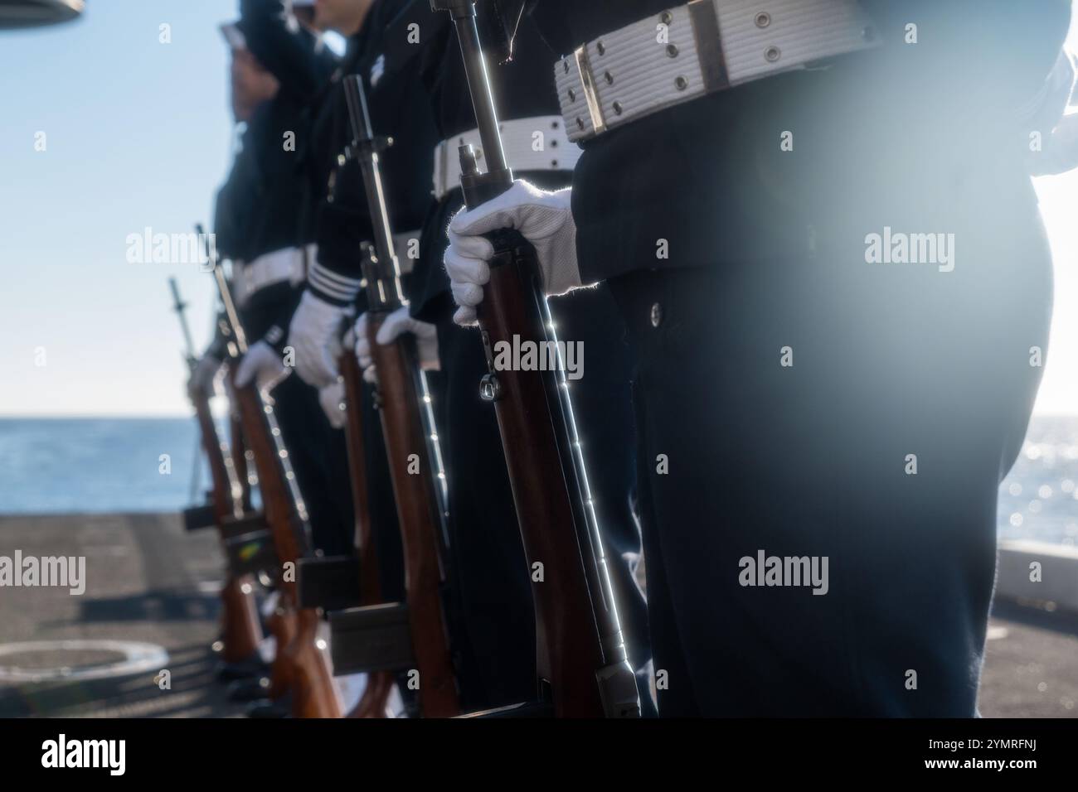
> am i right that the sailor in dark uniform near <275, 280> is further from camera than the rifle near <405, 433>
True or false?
True.
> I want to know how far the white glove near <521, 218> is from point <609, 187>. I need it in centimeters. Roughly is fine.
11 cm.
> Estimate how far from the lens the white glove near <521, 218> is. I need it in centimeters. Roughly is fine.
161 cm.
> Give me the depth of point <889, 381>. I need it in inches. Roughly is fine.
56 in.
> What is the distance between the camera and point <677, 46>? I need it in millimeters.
1470 mm.
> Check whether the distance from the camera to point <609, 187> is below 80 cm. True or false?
False.
